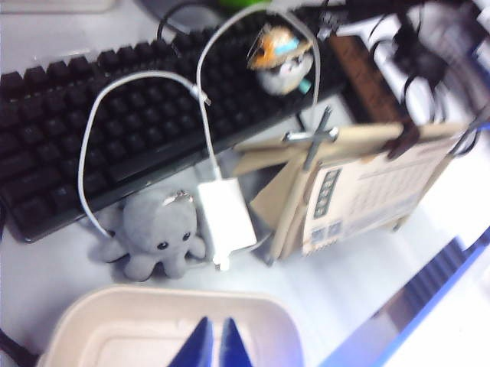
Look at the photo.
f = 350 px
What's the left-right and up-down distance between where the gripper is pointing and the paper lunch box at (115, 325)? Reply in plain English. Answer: To center the paper lunch box at (115, 325) on the tool axis, the gripper moves 100 millimeters left and 153 millimeters down.
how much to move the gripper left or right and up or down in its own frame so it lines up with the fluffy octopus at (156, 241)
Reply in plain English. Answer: To center the fluffy octopus at (156, 241) on the tool axis, the gripper moves 65 millimeters left and 89 millimeters down.
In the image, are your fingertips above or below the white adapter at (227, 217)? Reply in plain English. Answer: In the image, the fingertips are below the white adapter at (227, 217).
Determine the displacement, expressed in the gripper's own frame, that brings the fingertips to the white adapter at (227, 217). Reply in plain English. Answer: Measured from the fingertips in gripper coordinates, the white adapter at (227, 217) lies 15 millimeters left, 103 millimeters down and 201 millimeters forward.
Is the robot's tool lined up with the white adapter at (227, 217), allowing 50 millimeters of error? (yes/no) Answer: No
